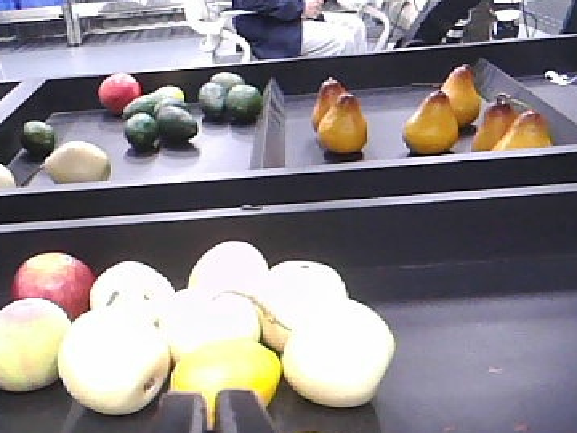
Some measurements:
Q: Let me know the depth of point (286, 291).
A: Depth: 661 mm.
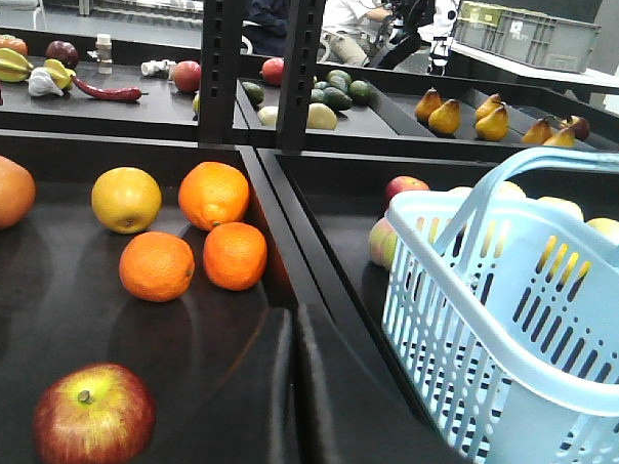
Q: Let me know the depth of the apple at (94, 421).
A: Depth: 315 mm.
